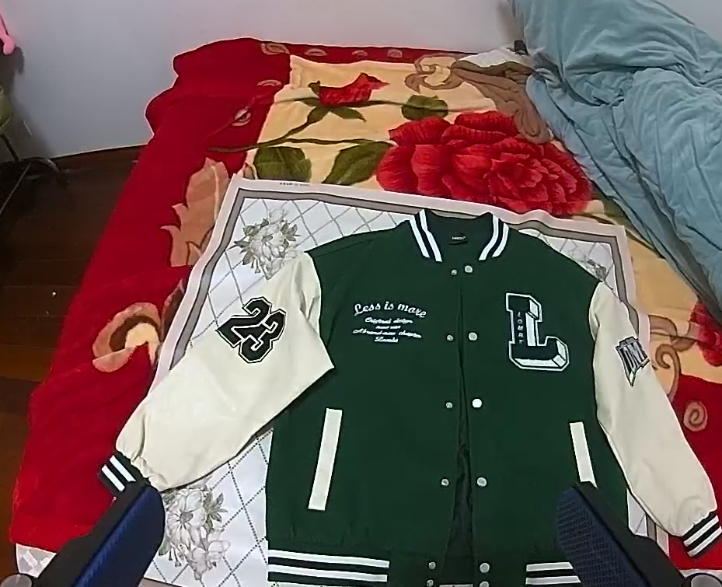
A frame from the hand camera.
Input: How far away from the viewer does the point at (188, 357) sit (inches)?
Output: 26.9
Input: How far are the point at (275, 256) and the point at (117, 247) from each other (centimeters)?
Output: 31.0
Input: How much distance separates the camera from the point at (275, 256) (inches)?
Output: 31.9
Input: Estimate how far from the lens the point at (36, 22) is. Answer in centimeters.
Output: 107.4
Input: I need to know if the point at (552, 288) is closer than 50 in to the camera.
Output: yes
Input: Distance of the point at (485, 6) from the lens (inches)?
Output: 42.7
